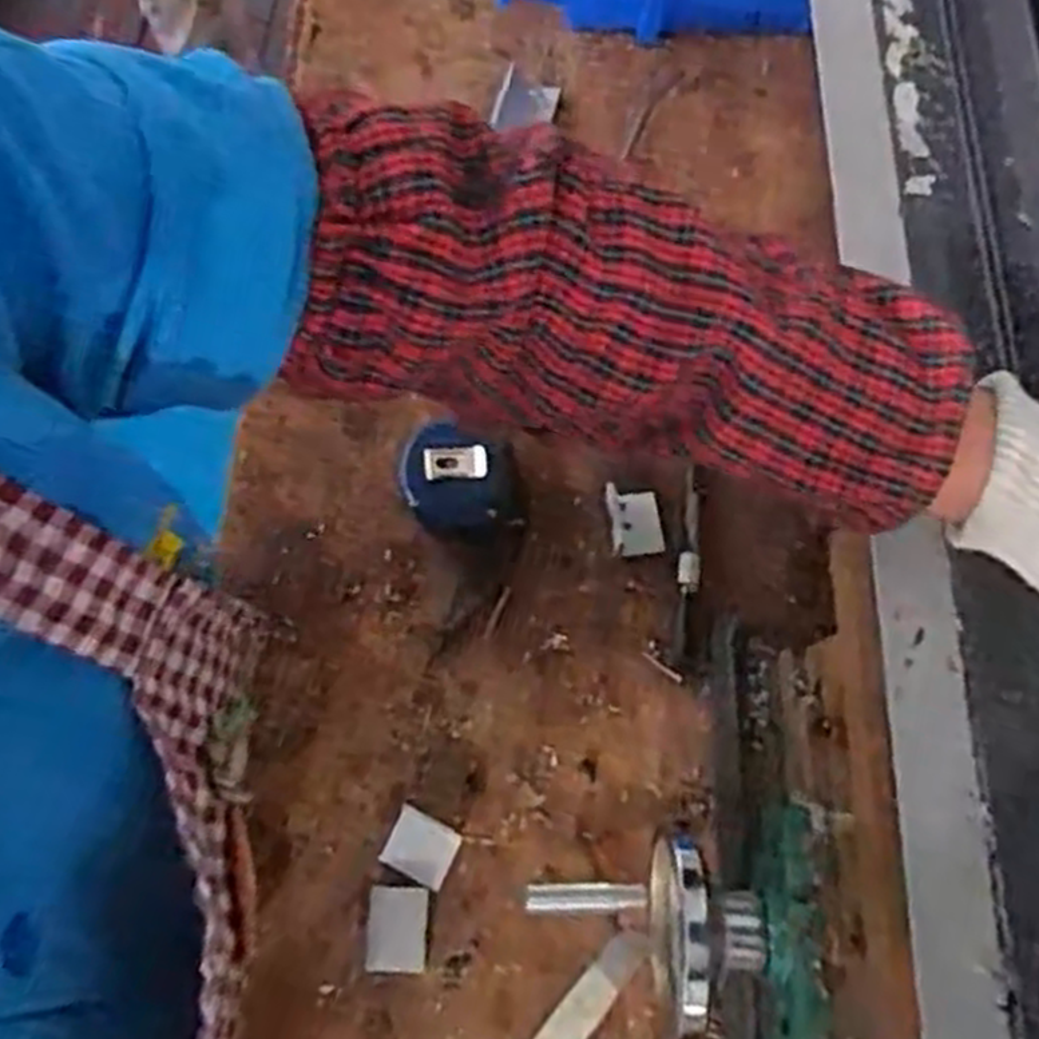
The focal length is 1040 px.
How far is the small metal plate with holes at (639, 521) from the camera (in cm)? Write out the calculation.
Edges: (635, 491), (635, 558)
True size ≈ 4.1 cm
Size in the image = 558 - 491 = 67 px
Depth = focal length × true size / size in the image = 1040 × 4.1 / 67 = 63.6 cm
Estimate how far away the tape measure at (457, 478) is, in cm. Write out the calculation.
Edges: (397, 478), (516, 479)
True size ≈ 7.1 cm
Size in the image = √((516 - 397)² + (479 - 478)²) = 119 px
Depth = focal length × true size / size in the image = 1040 × 7.1 / 119 = 62.1 cm
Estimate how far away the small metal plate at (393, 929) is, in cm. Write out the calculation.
Edges: (397, 886), (397, 974)
True size ≈ 4.6 cm
Size in the image = 974 - 886 = 88 px
Depth = focal length × true size / size in the image = 1040 × 4.6 / 88 = 54.4 cm
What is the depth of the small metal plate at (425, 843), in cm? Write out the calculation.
Edges: (389, 833), (452, 865)
True size ≈ 3.8 cm
Size in the image = √((452 - 389)² + (865 - 833)²) = 71 px
Depth = focal length × true size / size in the image = 1040 × 3.8 / 71 = 55.7 cm
